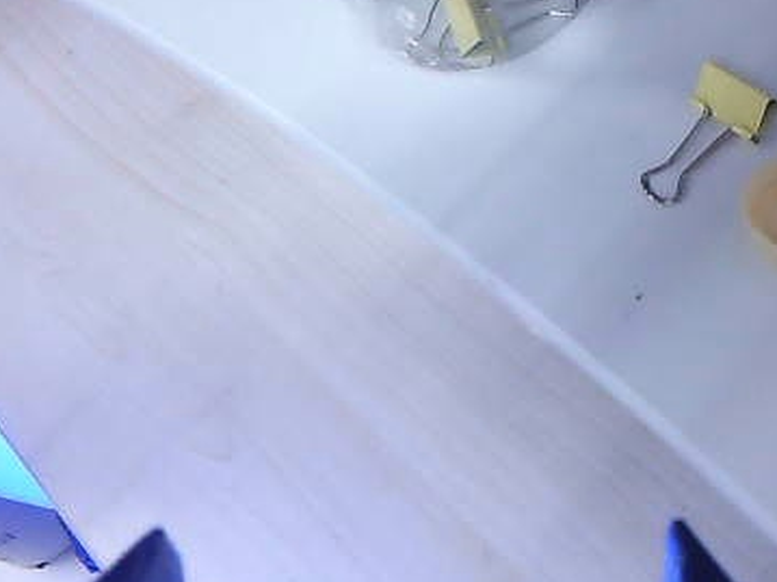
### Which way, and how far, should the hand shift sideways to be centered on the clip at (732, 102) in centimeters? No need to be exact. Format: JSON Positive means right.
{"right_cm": 7}

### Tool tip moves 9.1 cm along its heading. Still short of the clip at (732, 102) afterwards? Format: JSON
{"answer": true}

